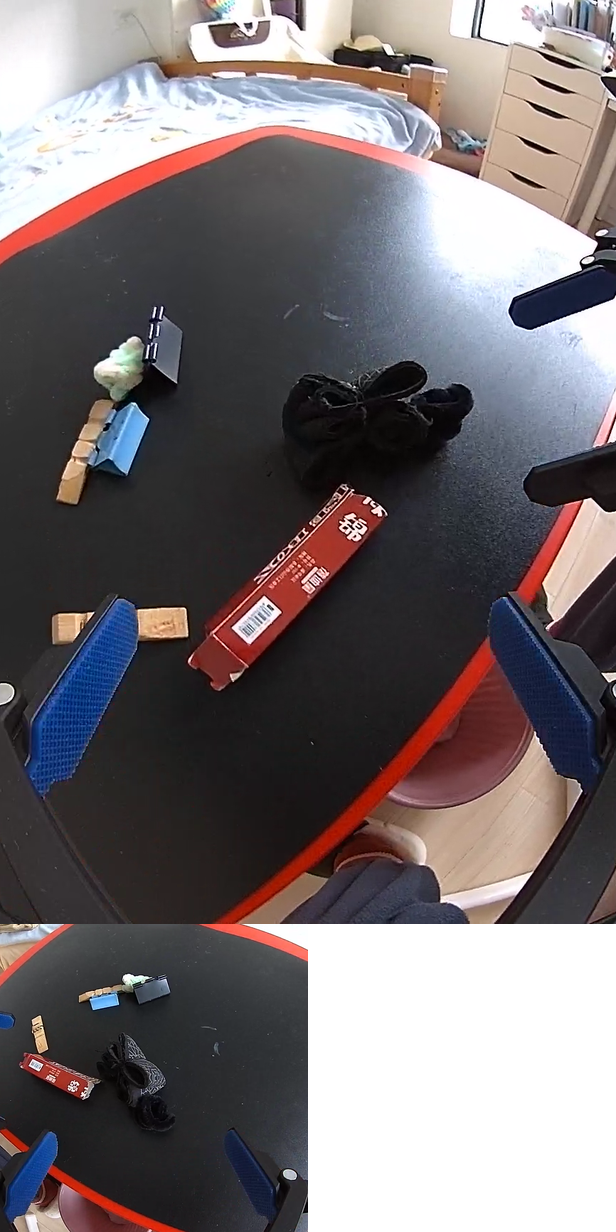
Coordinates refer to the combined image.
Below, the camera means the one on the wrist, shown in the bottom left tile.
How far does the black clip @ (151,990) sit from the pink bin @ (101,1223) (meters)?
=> They're about 0.537 meters apart.
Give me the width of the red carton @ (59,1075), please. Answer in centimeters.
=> About 2.0 centimeters.
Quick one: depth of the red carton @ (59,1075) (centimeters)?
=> That's 17.7 centimeters.
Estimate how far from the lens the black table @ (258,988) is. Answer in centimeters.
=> Roughly 22.2 centimeters from the viewpoint.
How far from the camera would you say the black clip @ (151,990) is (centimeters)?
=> It's 21.8 centimeters away.
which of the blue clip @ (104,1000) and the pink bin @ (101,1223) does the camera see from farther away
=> Looks like the pink bin.
